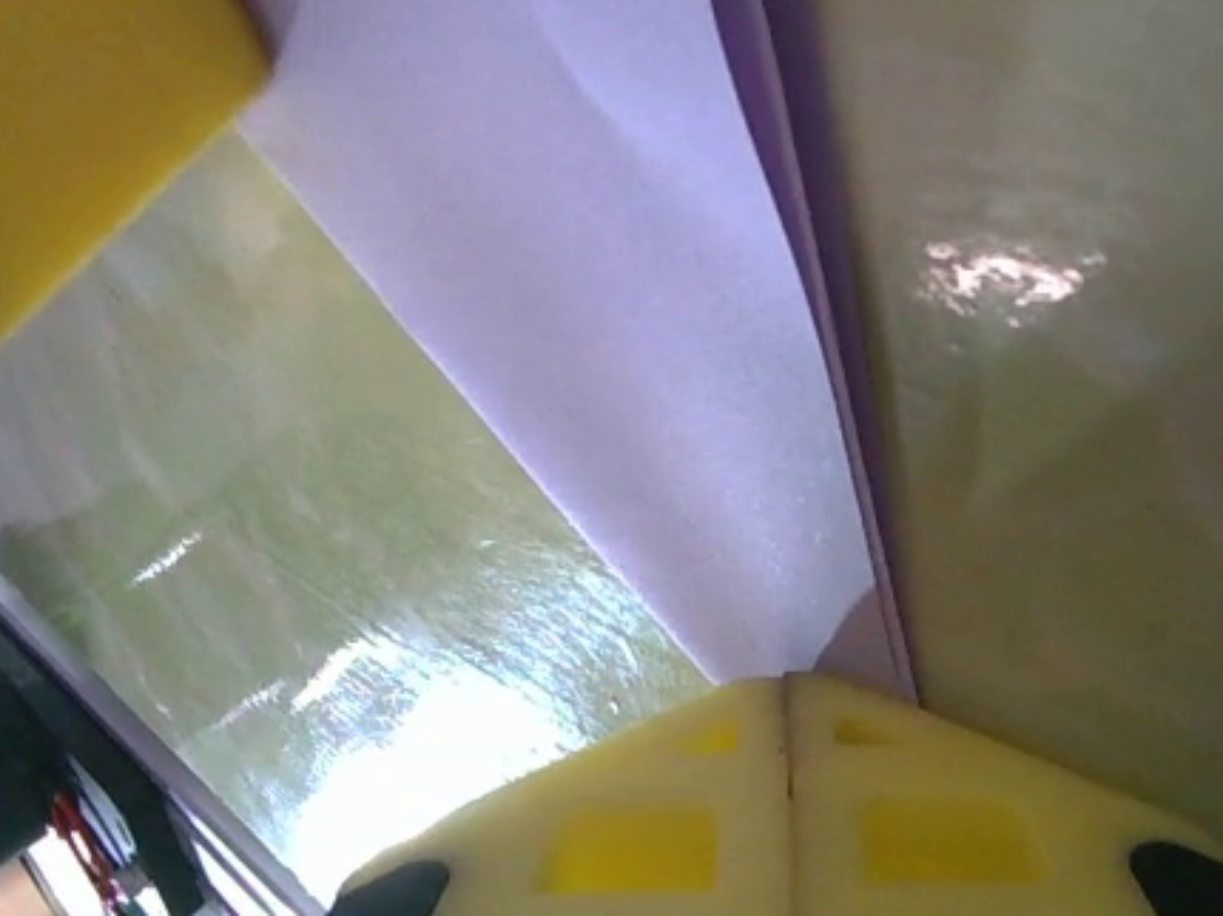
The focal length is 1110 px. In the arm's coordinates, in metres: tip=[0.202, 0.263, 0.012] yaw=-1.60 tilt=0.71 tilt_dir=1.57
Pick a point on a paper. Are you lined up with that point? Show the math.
Paper: at (504, 120)
Where the gripper would land, going straight down: (808, 709)
Error right in the picture ≈ -0.027 m
Error up in the picture ≈ 0.048 m
Picture right, in the arm's axes = (cos(yaw), sin(yaw)) = (cos(-1.60), sin(-1.60)) = (-0.029, -1.000)
Picture up, in the arm's axes = (-sin(yaw), cos(yaw)) = (1.000, -0.029)
Move = error right · picture right + error up · picture up = -0.027 · (-0.029, -1.000) + 0.048 · (1.000, -0.029) = (0.049, 0.026) m
Goal = tip + move = (0.202, 0.263) + (0.049, 0.026) = (0.251, 0.289) m
Distance to move = √(0.049² + 0.026²) = 0.055 m
Lined up (within 0.02 m)? 0.055 ≥ 0.02, so no
